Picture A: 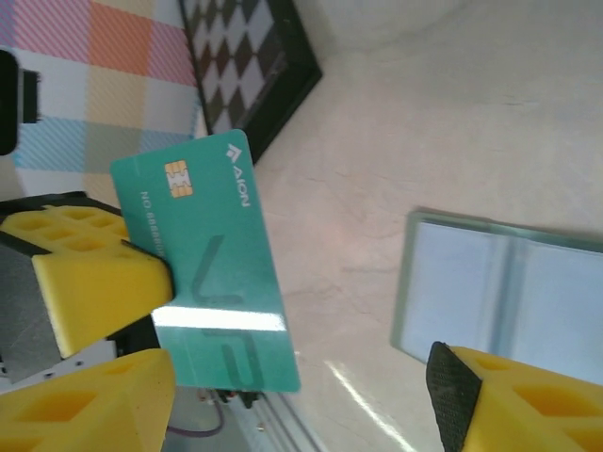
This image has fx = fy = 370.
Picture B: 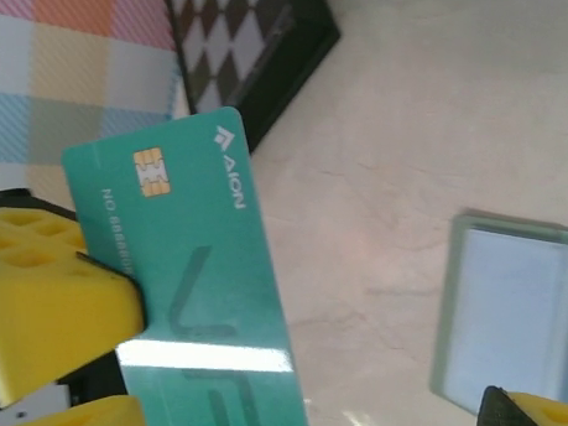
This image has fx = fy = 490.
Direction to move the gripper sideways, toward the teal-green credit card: left.
